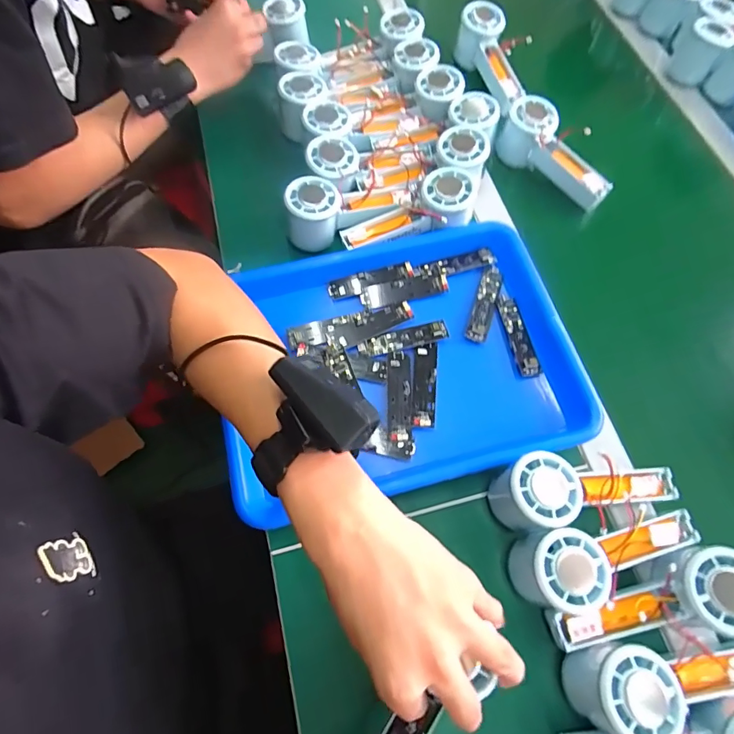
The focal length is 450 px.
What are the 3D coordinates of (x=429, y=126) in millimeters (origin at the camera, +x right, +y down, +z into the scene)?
(76, -290, 538)

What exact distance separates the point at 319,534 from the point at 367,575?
0.036 metres

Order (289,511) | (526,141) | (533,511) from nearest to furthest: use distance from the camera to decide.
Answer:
(289,511)
(533,511)
(526,141)

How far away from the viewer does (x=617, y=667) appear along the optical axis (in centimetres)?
30.5

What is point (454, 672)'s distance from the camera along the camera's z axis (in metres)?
0.237

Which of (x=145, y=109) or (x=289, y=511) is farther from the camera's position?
(x=145, y=109)

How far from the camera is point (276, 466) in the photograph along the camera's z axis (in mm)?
277

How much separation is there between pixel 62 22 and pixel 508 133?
1.651ft

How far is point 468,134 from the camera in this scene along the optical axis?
0.499 meters

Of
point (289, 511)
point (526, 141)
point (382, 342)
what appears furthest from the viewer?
point (526, 141)

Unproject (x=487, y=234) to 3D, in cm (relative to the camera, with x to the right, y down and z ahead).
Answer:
(13.2, -14.4, 48.6)

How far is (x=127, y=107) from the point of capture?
489mm

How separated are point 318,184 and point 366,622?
1.348 ft

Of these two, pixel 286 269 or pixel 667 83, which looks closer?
pixel 286 269

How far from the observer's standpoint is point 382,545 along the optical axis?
0.258 m

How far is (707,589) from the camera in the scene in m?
0.325

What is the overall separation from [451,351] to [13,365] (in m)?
0.350

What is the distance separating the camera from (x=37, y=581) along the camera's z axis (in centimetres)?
21.0

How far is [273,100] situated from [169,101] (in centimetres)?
17.6

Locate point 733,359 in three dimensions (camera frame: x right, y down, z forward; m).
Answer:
(0.705, -0.014, 0.857)

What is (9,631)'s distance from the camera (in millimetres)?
189

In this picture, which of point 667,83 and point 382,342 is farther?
point 667,83

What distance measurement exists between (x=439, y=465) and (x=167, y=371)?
29.58 inches
